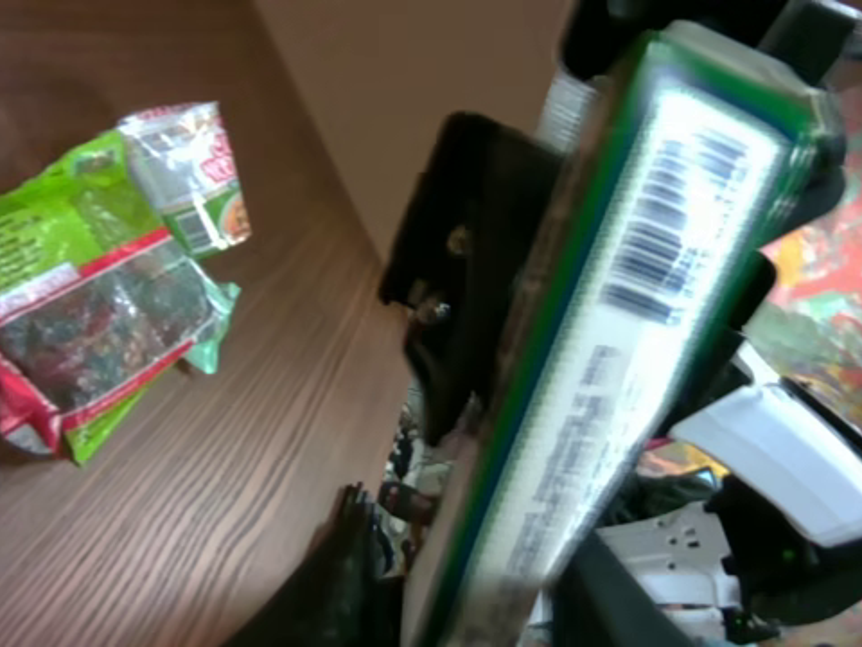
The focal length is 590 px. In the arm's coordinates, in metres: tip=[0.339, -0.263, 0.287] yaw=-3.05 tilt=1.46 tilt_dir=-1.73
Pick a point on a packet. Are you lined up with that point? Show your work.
Packet: pixel (99, 302)
Going straight down, the gripper lands: left of the image
Offset right in the image ≈ 0.034 m
Offset up in the image ≈ 0.223 m
Image right, in the arm's axes = (cos(yaw), sin(yaw)) = (cos(-3.05), sin(-3.05)) = (-0.996, -0.091)
Image up, in the arm's axes = (-sin(yaw), cos(yaw)) = (0.091, -0.996)
Move = offset right × image right + offset up × image up = 0.034 × (-0.996, -0.091) + 0.223 × (0.091, -0.996) = (-0.014, -0.225) m
Goal = tip + move = (0.339, -0.263) + (-0.014, -0.225) = (0.325, -0.488) m
Length of the move = √((-0.014)² + (-0.225)²) = 0.225 m
Lined up (within 0.02 m)? 0.225 ≥ 0.02, so no
